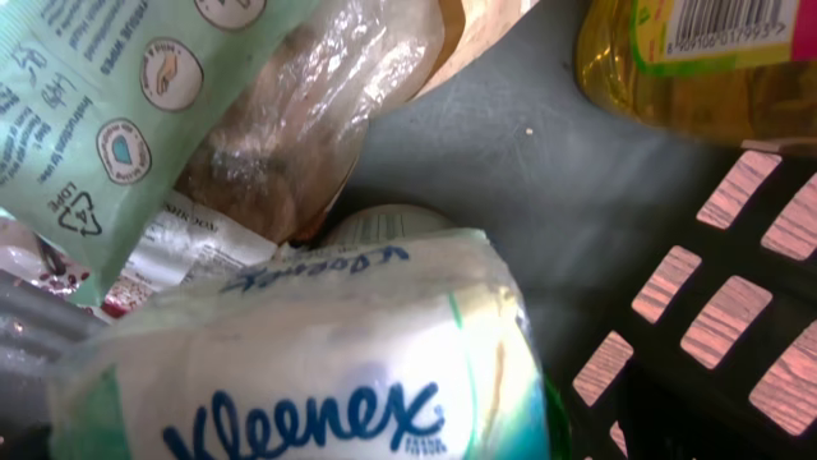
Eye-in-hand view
Sideways bump of the teal packet at pixel [125, 70] with the gripper: leading edge is left or right, camera view?
Answer:
left
Suppose the picture is mirrored left-to-right. Is the teal packet at pixel [125, 70] then to the right or left of the yellow bottle at pixel [698, 65]?
Answer:
right
